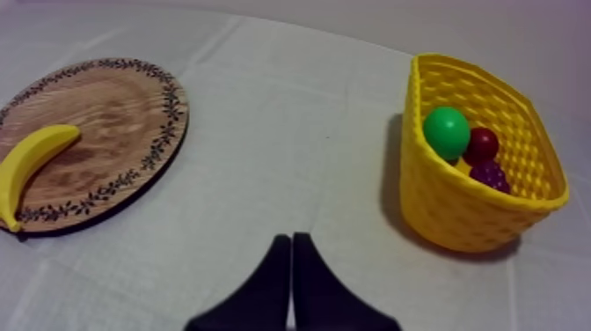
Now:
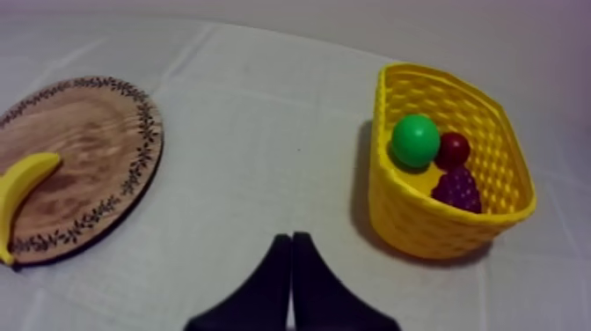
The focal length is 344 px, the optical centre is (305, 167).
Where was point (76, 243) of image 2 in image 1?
[88, 214]
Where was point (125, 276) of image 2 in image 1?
[137, 253]
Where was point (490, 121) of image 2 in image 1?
[519, 117]
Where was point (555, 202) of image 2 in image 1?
[581, 205]
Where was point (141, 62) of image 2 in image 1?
[167, 48]
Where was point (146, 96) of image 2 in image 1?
[172, 77]
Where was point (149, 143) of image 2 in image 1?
[174, 121]
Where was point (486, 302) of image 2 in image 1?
[516, 299]
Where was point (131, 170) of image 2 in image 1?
[153, 146]
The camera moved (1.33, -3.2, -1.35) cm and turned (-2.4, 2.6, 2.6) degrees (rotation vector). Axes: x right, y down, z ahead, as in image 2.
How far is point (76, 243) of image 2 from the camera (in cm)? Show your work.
Same point in image 1: (88, 214)
Lens distortion: too large to triangulate
Depth ≈ 27.4 cm
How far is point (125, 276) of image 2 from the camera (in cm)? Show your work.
Same point in image 1: (137, 253)
Lens distortion: too large to triangulate
Depth ≈ 27.6 cm
